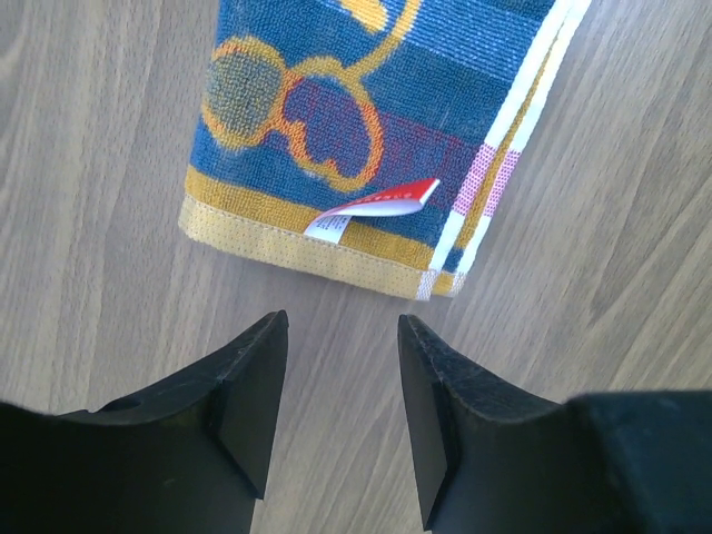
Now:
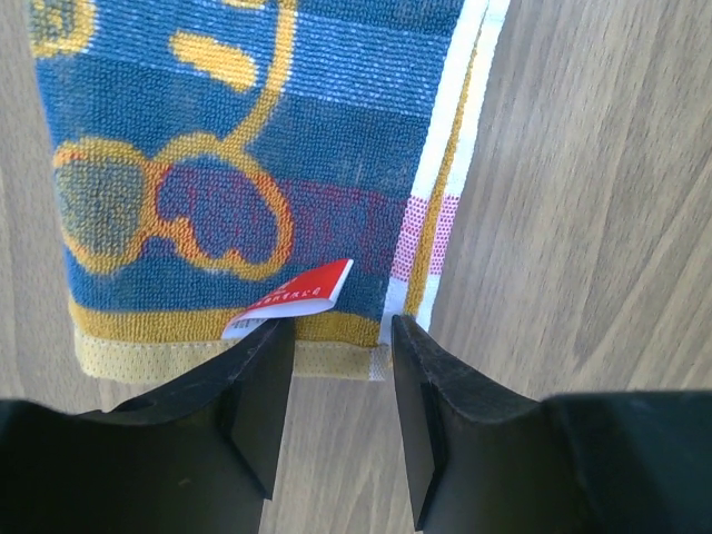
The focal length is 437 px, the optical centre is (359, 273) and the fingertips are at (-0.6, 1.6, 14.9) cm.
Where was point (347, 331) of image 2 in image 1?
[405, 253]
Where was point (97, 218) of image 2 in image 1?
[240, 101]
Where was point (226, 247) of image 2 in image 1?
[326, 156]
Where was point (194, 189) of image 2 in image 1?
[314, 102]
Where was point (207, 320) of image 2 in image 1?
[297, 213]
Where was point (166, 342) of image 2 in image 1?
[261, 221]
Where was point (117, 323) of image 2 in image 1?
[228, 193]
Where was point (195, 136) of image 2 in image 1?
[327, 59]
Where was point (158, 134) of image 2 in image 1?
[300, 50]
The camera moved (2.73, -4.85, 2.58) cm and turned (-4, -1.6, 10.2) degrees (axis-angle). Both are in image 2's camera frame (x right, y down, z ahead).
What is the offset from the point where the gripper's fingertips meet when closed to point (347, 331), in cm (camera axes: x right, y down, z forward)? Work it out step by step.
In image 1: (405, 253)
Lens distortion: small
Without the rotation = (405, 253) rotated by (4, 1.6, -10.2) degrees = (411, 213)
Parallax in y = 213 - 331 = -118 px
Pixels from centre = 213 - 273 = -60 px
Depth = (focal length * move down - pixels from centre * move ahead) / parallax = (437 * (-4.85) - (-60) * 2.58) / (-118) = (-2119.45 - (-154.8)) / (-118) = -1964.65 / (-118) = 16.6 cm
Right of the camera = (x - centre x) * depth / focal length = (347 - 359) * 16.6 / 437 = -0.5 cm
Down from the camera = (y - centre y) * depth / focal length = (331 - 273) * 16.6 / 437 = 2.2 cm
Offset = (right, down, depth) - fingertips = (-0.5, 2.2, 16.6) - (-0.6, 1.6, 14.9) = (0.1, 0.6, 1.7) cm
Would the fingertips close on that exact spot? maybe
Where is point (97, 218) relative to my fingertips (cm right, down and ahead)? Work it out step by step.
In image 1: (240, 101)
Lens distortion: small
Without the rotation = (240, 101) rotated by (4, 1.6, -10.2) degrees = (218, 90)
Parallax in y = 90 - 218 = -128 px
Pixels from centre = 90 - 273 = -183 px
Depth = (focal length * move down - pixels from centre * move ahead) / parallax = (437 * (-4.85) - (-183) * 2.58) / (-128) = (-2119.45 - (-472.14)) / (-128) = -1647.31 / (-128) = 12.9 cm
Right of the camera = (x - centre x) * depth / focal length = (97 - 359) * 12.9 / 437 = -7.7 cm
Down from the camera = (y - centre y) * depth / focal length = (218 - 273) * 12.9 / 437 = -1.6 cm
Offset = (right, down, depth) - fingertips = (-7.7, -1.6, 12.9) - (-0.6, 1.6, 14.9) = (-7.1, -3.2, -2.0) cm
Would the fingertips close on that exact spot? no
